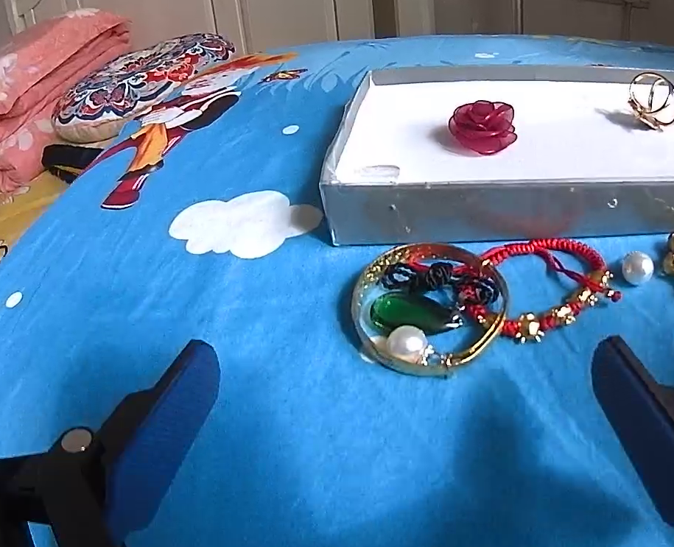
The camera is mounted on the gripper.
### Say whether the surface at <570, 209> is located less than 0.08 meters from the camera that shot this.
no

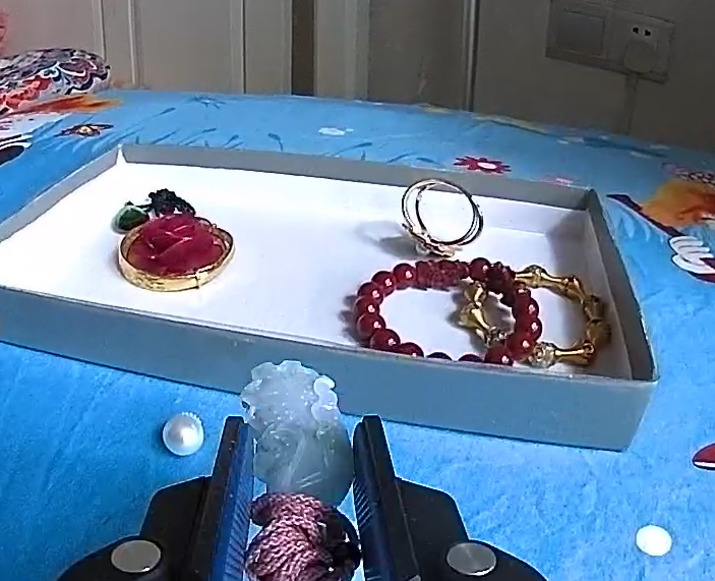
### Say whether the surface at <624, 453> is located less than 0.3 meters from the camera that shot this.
yes

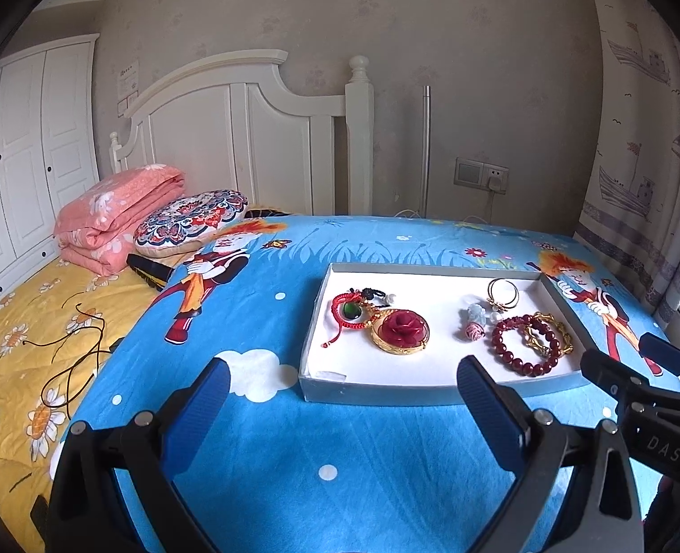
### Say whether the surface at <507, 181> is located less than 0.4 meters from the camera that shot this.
no

